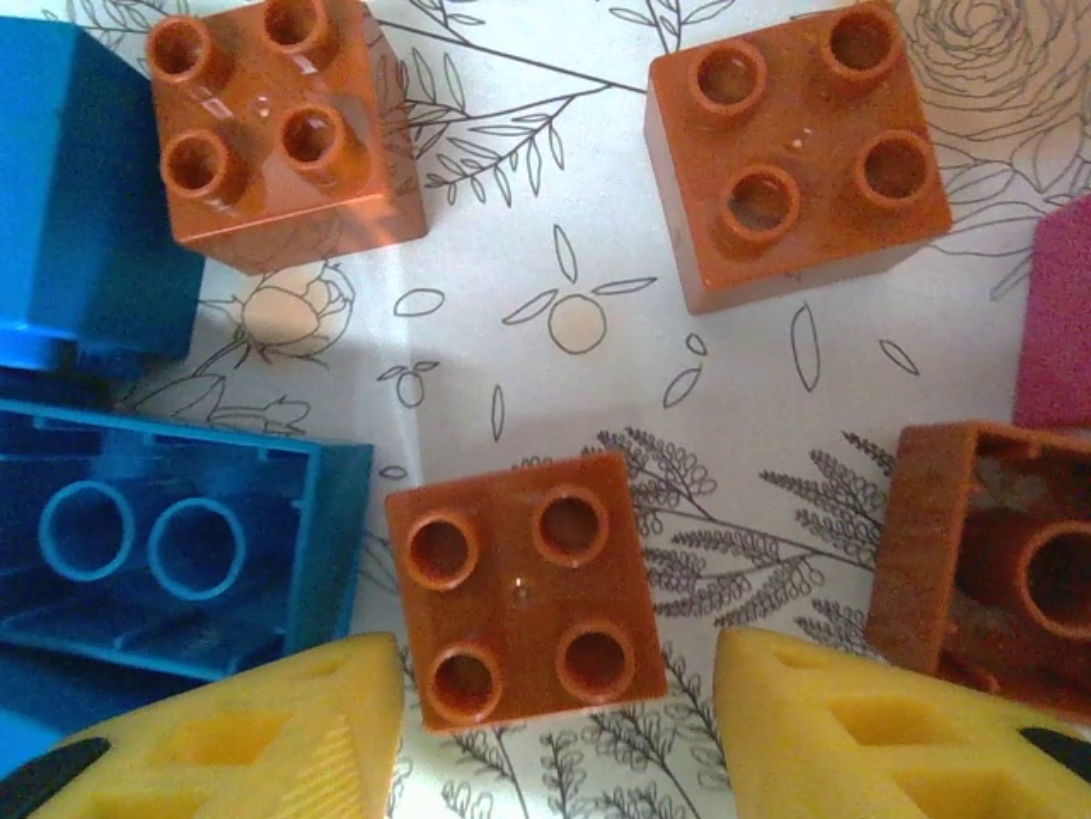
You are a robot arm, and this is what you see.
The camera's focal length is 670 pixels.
One statement says the blue brick at x=99, y=289 is right of the image centre; another says it is left. Which should be accepted, the first or the second?
[A] the first [B] the second
Answer: B
Tap the brown-orange lego at x=520, y=563 on its left side, camera view. Does the brown-orange lego at x=520, y=563 end up farther or closer, relative to the blue brick at x=99, y=289?
[A] farther [B] closer
Answer: A
Printing this photo line by line beginning at the top, would the brown-orange lego at x=520, y=563 start printing earlier than the blue brick at x=99, y=289?
[A] no [B] yes
Answer: A
